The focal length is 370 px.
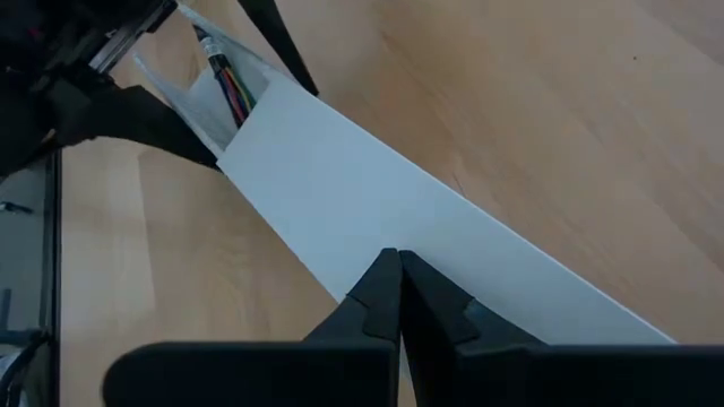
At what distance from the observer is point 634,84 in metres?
0.129

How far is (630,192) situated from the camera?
121 millimetres

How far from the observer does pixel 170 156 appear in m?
0.266

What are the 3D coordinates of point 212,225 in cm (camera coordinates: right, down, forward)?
(-9.2, 1.3, 22.2)

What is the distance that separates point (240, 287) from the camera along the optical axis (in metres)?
0.197

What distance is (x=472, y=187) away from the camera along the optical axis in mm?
149

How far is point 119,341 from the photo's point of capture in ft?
0.781

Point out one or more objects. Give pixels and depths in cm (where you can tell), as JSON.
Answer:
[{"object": "flat white lid", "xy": [373, 216], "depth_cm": 11.8}, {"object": "cables", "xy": [232, 91]}]

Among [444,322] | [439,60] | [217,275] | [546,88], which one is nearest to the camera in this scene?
[444,322]

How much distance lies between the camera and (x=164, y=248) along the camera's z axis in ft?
0.786

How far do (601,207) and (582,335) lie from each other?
0.056 m

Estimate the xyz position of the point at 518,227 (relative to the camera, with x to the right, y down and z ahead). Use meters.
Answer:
(0.057, 0.009, 0.136)

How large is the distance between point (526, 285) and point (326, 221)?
0.216 feet

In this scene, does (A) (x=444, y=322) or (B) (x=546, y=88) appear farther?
(B) (x=546, y=88)

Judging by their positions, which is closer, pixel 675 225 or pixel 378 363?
pixel 378 363

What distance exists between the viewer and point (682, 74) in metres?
0.122

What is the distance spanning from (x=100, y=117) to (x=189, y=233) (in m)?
0.087

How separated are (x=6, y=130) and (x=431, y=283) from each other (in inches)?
7.51
